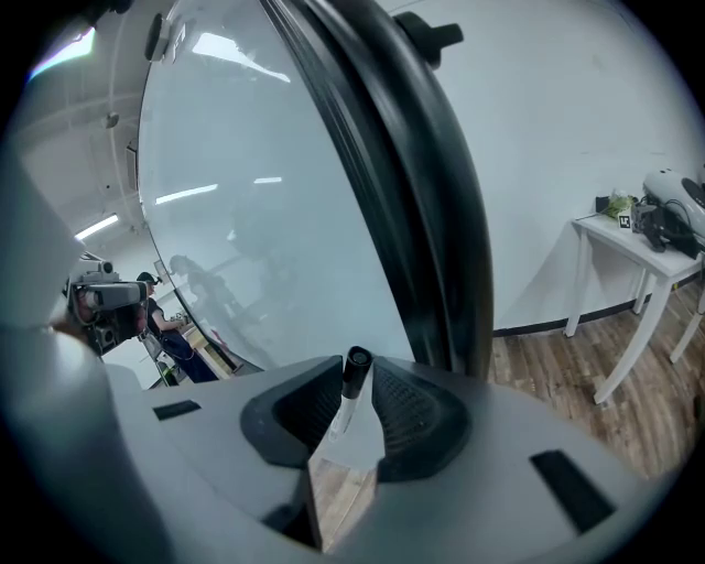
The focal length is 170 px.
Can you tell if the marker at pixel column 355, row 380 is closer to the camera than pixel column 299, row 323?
yes
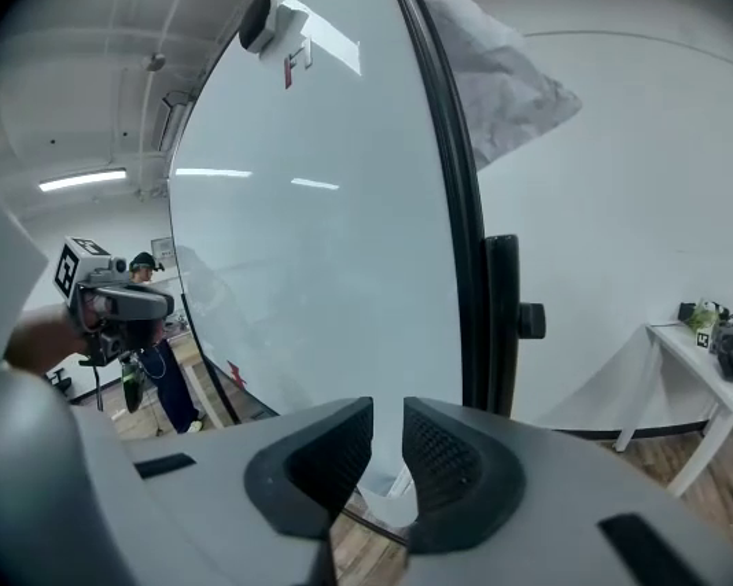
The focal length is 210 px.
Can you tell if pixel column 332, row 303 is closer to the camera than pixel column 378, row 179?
no
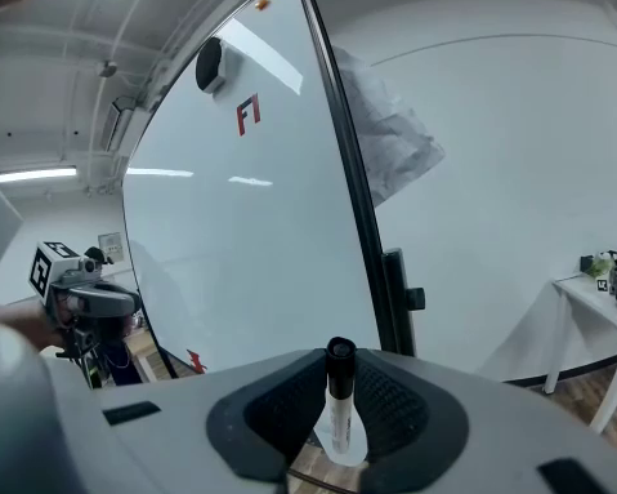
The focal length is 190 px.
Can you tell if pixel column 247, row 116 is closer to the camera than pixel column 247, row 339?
yes
